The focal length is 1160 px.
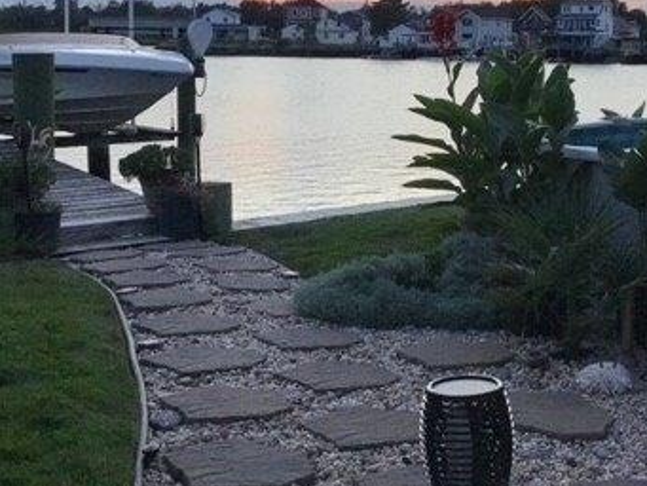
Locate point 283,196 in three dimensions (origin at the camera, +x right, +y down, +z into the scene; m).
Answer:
(-0.39, -0.46, 11.47)

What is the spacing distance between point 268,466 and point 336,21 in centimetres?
3832

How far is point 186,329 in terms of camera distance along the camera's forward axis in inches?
228

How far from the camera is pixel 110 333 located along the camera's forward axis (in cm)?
558

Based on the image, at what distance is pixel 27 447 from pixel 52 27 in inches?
495

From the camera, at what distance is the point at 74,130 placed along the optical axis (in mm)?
13759

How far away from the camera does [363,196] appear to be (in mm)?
11315

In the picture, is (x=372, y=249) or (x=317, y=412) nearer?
(x=317, y=412)

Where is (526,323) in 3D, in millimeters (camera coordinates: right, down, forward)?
(985, 392, 5589)

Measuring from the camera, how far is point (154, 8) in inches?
636

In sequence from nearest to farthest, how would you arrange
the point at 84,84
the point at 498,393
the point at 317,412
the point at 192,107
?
the point at 498,393 < the point at 317,412 < the point at 192,107 < the point at 84,84

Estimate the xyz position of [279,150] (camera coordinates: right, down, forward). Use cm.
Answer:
(-57, -121, 1524)

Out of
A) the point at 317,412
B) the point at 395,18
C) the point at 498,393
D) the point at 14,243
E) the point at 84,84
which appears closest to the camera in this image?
the point at 498,393

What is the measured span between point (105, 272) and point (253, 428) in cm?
314

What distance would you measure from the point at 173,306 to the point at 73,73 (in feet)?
22.9

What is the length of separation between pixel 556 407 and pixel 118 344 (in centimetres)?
207

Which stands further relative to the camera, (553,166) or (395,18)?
(395,18)

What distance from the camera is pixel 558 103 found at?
5.78m

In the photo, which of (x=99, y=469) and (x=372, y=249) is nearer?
(x=99, y=469)

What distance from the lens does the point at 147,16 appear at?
1595cm

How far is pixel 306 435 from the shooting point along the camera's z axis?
4.27 meters

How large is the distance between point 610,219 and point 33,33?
10798 mm

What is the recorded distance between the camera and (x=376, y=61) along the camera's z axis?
37581mm
